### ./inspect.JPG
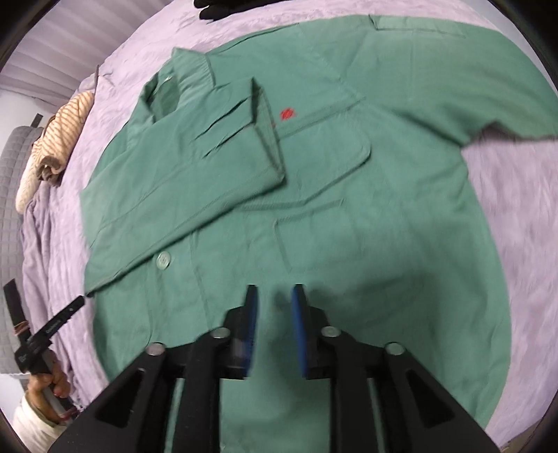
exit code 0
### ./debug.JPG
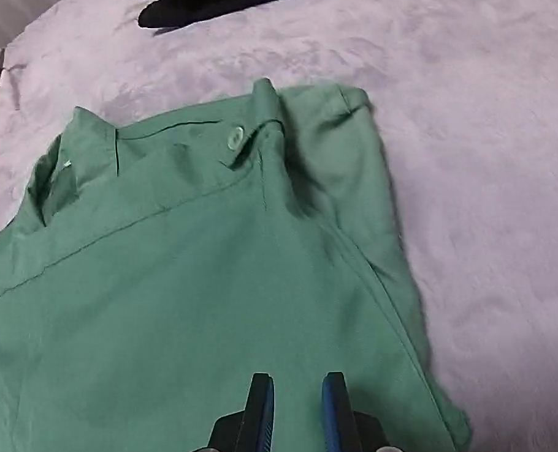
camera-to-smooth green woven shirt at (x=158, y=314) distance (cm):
21.0
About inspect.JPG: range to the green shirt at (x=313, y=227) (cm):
15.5
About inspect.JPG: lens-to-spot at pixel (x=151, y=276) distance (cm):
20.8
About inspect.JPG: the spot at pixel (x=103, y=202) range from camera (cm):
27.0
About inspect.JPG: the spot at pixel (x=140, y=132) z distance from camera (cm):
25.1
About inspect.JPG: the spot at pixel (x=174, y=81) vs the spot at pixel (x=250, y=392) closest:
spot at pixel (x=250, y=392)
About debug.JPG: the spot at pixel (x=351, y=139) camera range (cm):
20.3
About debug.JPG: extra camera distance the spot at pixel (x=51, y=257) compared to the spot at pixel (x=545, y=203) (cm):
13.0
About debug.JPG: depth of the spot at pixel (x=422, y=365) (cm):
13.7
